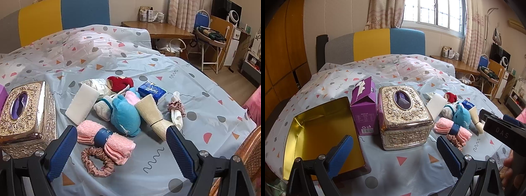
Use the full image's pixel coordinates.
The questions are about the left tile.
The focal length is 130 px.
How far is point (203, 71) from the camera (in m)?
1.51
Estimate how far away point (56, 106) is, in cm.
33.9
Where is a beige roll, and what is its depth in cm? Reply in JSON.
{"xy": [151, 114], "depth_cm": 27.5}
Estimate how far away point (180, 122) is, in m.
0.28
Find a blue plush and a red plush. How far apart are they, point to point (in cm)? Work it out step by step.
Blue plush: pixel (125, 118), depth ≈ 25.7 cm
Red plush: pixel (120, 83), depth ≈ 37.9 cm
Difference in the image plane ≈ 7.7 cm
Depth difference = 37.9 − 25.7 = 12.2 cm
Total distance = √(difference in the image plane² + depth difference²) = √(7.7² + 12.2²) = 14.4 cm
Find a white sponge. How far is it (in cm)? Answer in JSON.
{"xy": [82, 104], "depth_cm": 31.4}
